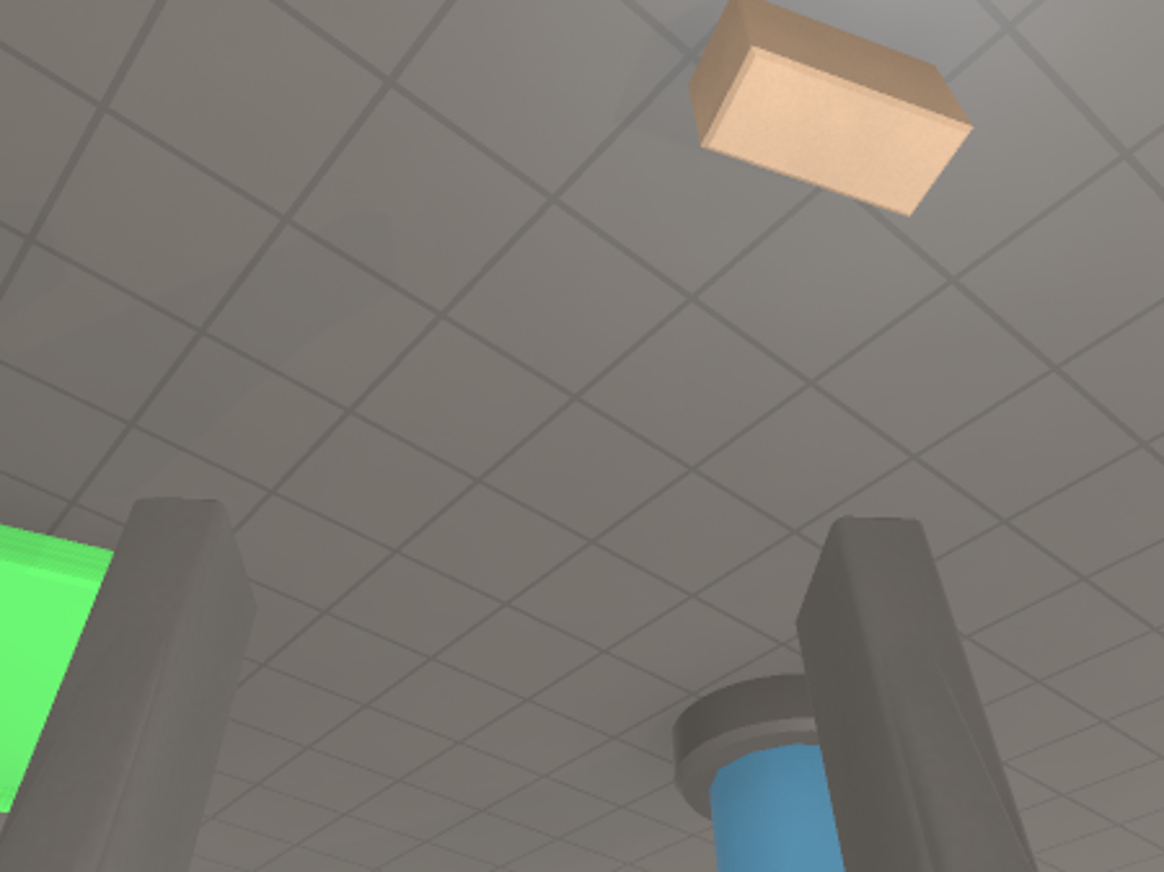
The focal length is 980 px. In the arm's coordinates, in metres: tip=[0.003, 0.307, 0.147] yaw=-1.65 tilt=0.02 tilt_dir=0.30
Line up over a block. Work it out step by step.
Block: pixel (823, 107)
Going straight down, the gripper lands at: (548, 62)
Offset right in the picture: about 0.050 m
Offset up in the picture: about 0.007 m, ignoring height (the point only appears below the landing spot because of the viewpoint)
Picture right, in the arm's axes = (cos(yaw), sin(yaw)) = (cos(-1.65), sin(-1.65)) = (-0.079, -0.997)
Picture up, in the arm's axes = (-sin(yaw), cos(yaw)) = (0.997, -0.079)
Move = offset right * picture right + offset up * picture up = 0.050 * (-0.079, -0.997) + 0.007 * (0.997, -0.079) = (0.003, -0.050) m
Goal = tip + move = (0.003, 0.307) + (0.003, -0.050) = (0.006, 0.257) m
Length of the move = sqrt(0.003^2 + (-0.050)^2) = 0.050 m
Lined up to begin with (within 0.02 m)? 0.050 >= 0.02, so no
